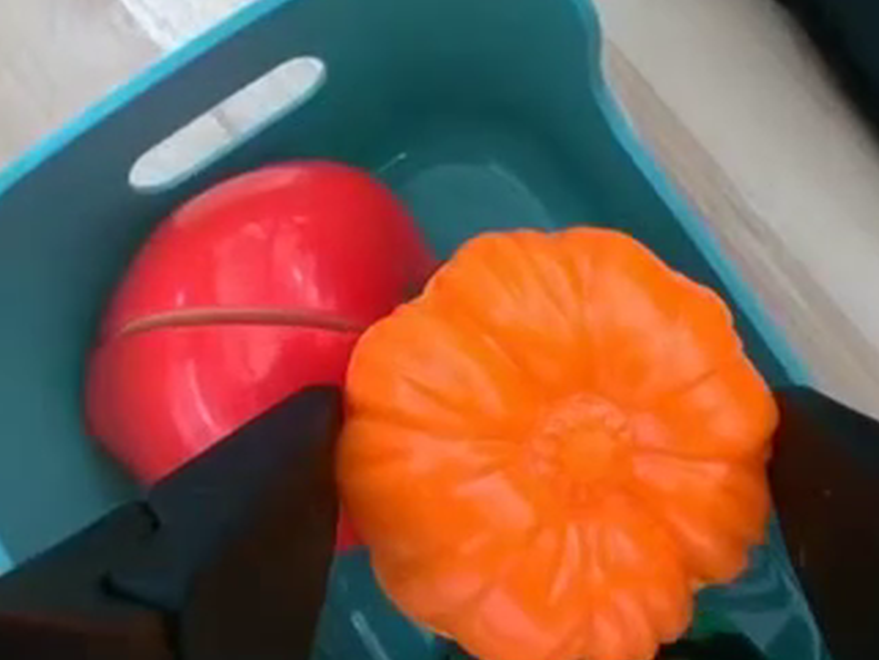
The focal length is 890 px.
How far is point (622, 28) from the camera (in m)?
0.183
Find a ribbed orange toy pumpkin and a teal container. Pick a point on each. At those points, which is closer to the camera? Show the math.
Ribbed orange toy pumpkin: pixel (562, 412), depth ≈ 9.9 cm
Teal container: pixel (444, 23), depth ≈ 13.9 cm
Depths: 9.9 < 13.9
Closer: ribbed orange toy pumpkin
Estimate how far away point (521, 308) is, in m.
0.101
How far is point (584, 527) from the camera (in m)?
0.096
